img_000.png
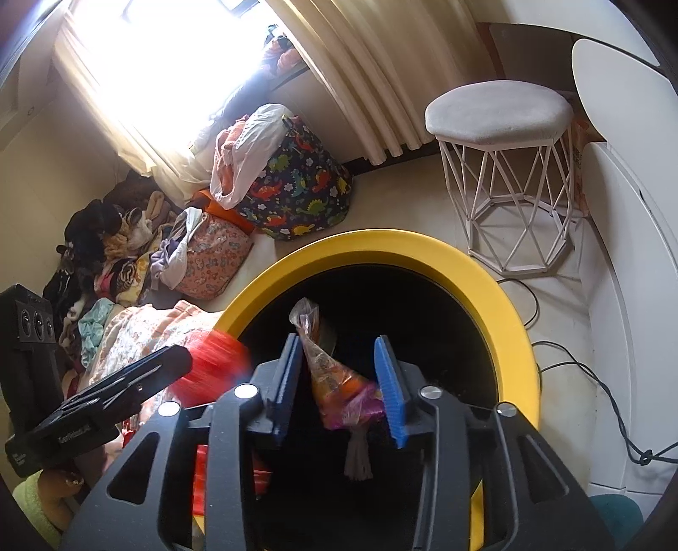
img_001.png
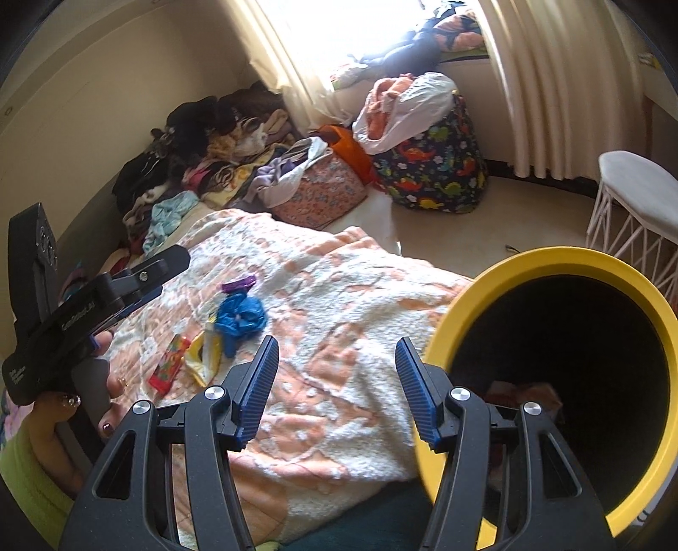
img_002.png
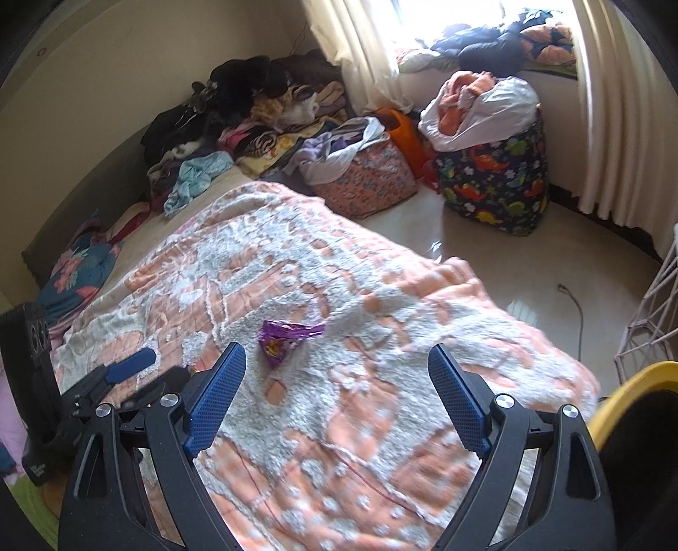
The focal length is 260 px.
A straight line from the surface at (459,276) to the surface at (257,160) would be 1438 mm long.
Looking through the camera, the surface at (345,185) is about 1188 mm away.
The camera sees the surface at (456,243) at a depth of 978 mm.
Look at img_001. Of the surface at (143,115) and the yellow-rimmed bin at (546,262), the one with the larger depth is the surface at (143,115).
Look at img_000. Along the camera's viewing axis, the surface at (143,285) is 1380 mm out.
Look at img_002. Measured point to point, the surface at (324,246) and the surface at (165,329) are 281 mm apart.
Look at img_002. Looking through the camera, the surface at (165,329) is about 340 mm away.
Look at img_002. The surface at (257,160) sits 1368 mm from the camera.
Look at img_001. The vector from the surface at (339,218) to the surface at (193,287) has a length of 1080 mm.
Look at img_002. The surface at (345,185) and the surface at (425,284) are 1042 mm apart.
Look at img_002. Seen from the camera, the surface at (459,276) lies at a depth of 254 mm.
